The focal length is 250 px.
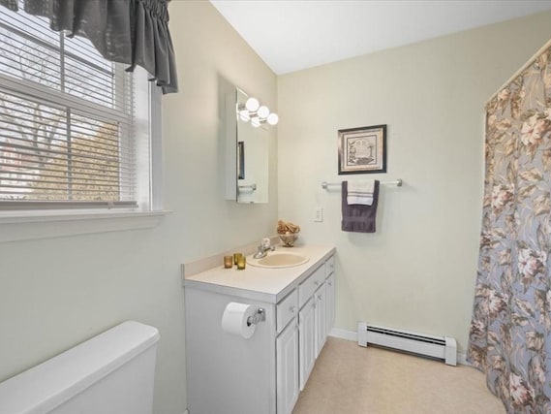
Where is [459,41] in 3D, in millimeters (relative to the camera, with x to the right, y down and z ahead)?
(1348, -1211, 1797)

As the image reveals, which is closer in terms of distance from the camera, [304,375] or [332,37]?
[304,375]

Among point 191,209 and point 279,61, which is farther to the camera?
point 279,61

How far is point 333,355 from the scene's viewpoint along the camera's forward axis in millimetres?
1989

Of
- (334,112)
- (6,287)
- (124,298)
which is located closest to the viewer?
(6,287)

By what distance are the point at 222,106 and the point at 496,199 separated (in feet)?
6.08

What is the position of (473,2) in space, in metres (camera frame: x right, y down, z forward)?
(1.22, -1.27, 1.52)

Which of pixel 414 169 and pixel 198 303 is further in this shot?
pixel 414 169

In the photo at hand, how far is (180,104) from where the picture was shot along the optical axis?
1.32 metres

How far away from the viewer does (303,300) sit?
147 cm

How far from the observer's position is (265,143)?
6.94ft

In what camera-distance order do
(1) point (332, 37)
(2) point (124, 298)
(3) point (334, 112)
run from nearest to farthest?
(2) point (124, 298) < (1) point (332, 37) < (3) point (334, 112)

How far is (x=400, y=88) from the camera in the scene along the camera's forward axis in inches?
77.5

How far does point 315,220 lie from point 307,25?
1498 mm

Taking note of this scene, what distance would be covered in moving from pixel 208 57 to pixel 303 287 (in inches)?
59.2

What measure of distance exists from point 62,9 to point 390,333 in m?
2.61

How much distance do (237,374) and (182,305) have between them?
442 mm

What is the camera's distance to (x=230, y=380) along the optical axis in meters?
1.23

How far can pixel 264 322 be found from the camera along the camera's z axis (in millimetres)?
1141

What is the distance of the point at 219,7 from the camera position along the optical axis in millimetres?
1551

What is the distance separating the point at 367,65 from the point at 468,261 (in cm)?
173

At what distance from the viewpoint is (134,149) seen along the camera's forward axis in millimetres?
1159

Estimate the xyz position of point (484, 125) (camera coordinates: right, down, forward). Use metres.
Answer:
(1.49, -0.58, 1.74)
